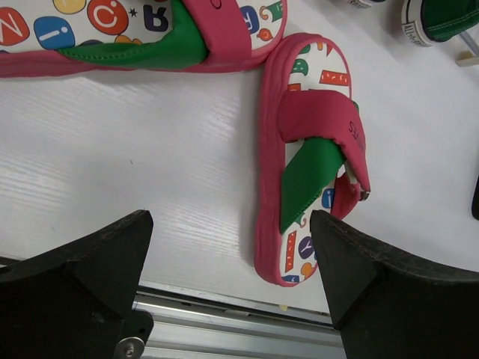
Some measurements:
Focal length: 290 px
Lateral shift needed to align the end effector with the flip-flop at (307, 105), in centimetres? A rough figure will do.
right by 6 cm
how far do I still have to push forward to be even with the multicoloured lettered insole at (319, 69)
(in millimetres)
~169 mm
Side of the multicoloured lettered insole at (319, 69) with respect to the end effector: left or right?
right
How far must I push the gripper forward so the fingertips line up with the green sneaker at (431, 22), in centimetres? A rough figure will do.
~22 cm
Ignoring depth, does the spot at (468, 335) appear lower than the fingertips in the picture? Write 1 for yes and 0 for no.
1
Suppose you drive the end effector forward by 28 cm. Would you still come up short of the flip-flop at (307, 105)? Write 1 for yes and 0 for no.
0
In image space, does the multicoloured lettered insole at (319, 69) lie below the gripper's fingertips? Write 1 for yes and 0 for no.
0
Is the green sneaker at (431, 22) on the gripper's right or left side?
right
